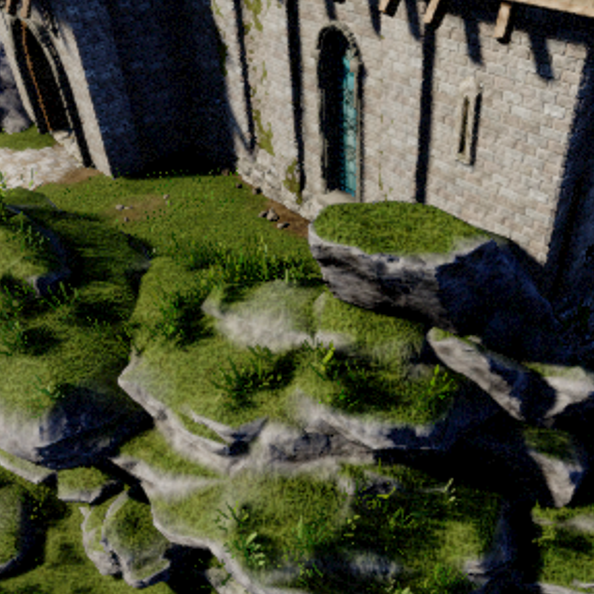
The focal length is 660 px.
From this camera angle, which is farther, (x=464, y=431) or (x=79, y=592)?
(x=79, y=592)

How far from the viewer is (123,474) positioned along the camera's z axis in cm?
1355

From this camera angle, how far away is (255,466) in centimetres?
1085

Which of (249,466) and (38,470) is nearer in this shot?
(249,466)

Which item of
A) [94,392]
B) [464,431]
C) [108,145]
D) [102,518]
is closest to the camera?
[464,431]

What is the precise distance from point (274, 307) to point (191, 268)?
3410 millimetres

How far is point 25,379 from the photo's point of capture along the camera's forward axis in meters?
12.0

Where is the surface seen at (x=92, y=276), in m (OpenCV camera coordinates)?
(-4.22, -0.39, 13.88)

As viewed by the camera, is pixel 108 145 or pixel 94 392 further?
pixel 108 145

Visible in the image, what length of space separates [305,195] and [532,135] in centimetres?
703

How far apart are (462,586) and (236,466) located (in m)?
4.06

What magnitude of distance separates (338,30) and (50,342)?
8.35 m

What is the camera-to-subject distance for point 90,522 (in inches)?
519

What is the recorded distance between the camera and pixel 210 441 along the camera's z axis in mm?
10793

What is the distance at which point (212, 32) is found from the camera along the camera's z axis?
17.3 meters

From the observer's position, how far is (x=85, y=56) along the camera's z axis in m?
17.0

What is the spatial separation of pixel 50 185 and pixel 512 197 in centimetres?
1312

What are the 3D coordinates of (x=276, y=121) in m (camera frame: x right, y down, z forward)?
(-0.48, -4.25, 16.36)

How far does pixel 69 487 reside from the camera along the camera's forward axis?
44.4 ft

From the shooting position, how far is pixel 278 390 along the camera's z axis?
10821 millimetres

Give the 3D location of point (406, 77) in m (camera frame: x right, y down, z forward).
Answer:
(2.04, -4.02, 12.34)

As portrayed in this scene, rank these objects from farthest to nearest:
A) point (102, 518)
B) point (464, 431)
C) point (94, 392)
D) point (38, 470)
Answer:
point (38, 470)
point (102, 518)
point (94, 392)
point (464, 431)

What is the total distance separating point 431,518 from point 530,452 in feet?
6.57
